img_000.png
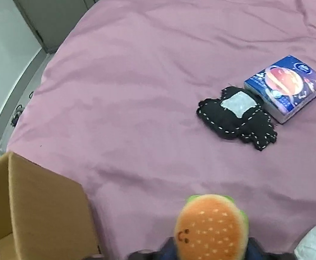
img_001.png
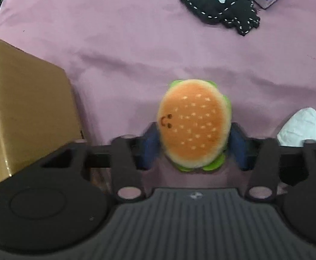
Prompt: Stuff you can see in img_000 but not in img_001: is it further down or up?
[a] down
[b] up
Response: b

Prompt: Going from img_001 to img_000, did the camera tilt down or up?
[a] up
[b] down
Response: a

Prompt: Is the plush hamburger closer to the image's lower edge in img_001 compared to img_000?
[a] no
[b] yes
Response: a

